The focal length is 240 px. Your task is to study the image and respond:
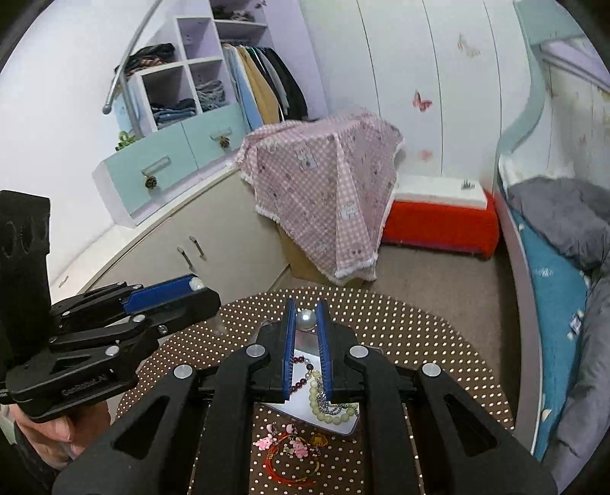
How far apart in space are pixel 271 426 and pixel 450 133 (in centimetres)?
157.6

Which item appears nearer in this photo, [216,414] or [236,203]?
[216,414]

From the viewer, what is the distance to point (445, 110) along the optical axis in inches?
40.56

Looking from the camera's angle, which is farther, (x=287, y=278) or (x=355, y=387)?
(x=287, y=278)

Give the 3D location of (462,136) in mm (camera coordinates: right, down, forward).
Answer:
(968, -682, 1070)

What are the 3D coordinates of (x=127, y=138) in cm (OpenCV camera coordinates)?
(-76.4, -47.8, 72.8)

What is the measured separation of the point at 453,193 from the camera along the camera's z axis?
1.108 m

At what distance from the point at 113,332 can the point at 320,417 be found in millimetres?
231

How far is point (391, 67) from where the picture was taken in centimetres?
101.7

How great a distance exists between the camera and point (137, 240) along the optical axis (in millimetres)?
655

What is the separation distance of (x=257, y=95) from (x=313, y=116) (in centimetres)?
46.6

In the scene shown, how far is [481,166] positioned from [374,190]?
2.659 feet

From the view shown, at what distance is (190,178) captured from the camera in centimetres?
90.1

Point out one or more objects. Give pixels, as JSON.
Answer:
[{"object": "large pearl", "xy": [306, 319]}, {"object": "tray", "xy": [294, 411]}]

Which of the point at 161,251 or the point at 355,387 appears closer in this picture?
the point at 355,387

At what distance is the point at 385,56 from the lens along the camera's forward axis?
985 millimetres

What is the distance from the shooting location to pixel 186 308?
0.113m

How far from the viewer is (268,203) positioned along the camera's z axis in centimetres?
112.3
